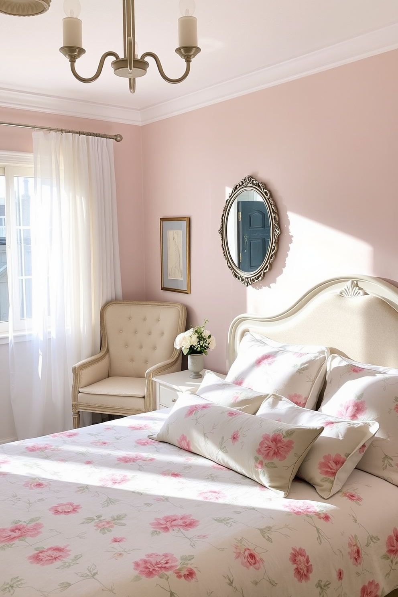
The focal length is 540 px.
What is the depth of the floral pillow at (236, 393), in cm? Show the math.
Edge pixels: (200, 382), (259, 406)
Physical size ≈ 32.5 cm
Size in the image = √((259 − 200)² + (406 − 382)²) = 64 px
Distance = focal length × physical size ÷ size in the image = 540 × 32.5 ÷ 64 = 274.2 cm
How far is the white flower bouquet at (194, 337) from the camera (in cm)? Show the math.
Edge pixels: (175, 348), (208, 330)
Physical size ≈ 25.9 cm
Size in the image = √((208 − 175)² + (348 − 330)²) = 38 px
Distance = focal length × physical size ÷ size in the image = 540 × 25.9 ÷ 38 = 368.1 cm
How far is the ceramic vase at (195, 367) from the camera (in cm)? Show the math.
Edge pixels: (195, 353), (195, 378)
Physical size ≈ 17.5 cm
Size in the image = 378 − 353 = 25 px
Distance = focal length × physical size ÷ size in the image = 540 × 17.5 ÷ 25 = 378.0 cm
